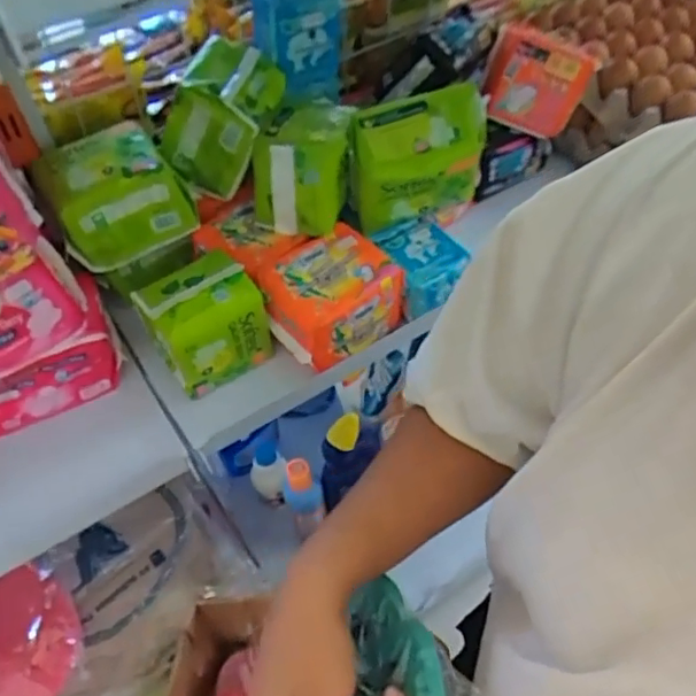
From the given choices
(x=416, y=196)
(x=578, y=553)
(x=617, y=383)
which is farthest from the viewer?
(x=416, y=196)

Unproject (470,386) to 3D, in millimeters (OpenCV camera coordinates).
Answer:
(73, 23, 400)

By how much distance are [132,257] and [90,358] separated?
10.7cm

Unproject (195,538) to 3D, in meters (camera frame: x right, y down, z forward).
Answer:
(-0.187, 0.234, 0.824)

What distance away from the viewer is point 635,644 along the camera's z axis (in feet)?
0.947

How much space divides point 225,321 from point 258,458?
1.138 ft

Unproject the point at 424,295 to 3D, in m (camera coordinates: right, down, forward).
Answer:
(0.074, -0.051, 0.652)

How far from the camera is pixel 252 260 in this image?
643 millimetres

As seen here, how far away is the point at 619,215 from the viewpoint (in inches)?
11.26

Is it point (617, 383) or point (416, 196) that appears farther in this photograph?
point (416, 196)

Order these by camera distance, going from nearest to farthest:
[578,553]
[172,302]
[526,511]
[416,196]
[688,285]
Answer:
[688,285]
[578,553]
[526,511]
[172,302]
[416,196]

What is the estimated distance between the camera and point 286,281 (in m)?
0.619

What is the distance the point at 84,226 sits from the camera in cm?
59.8

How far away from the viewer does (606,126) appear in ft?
2.524

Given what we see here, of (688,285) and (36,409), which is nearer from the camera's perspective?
(688,285)

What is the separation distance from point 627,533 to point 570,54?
632 mm

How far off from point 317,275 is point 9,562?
1.181 ft

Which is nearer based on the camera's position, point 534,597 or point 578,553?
point 578,553

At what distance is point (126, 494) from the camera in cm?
59.0

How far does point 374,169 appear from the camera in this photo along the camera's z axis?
0.615 meters

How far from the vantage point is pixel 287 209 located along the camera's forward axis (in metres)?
0.642

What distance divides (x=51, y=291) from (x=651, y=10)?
82.5 centimetres

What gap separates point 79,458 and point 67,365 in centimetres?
9.4
